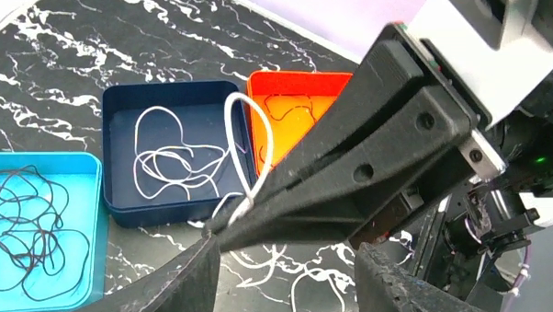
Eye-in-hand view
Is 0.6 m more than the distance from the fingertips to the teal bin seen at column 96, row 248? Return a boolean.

true

